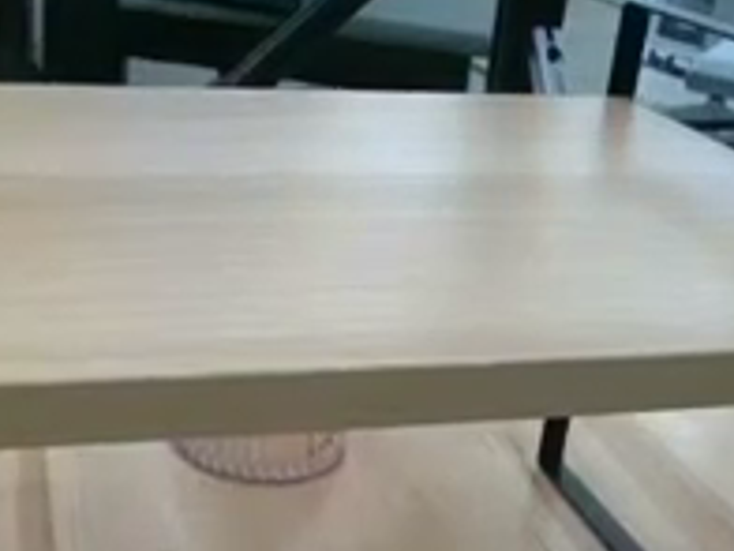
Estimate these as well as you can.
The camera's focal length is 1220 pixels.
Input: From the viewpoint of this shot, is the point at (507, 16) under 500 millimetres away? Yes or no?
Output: No.
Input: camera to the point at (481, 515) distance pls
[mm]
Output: Maybe 438 millimetres.
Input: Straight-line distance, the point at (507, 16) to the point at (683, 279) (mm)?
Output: I'd say 542 millimetres.
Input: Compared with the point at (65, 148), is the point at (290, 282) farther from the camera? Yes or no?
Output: No.
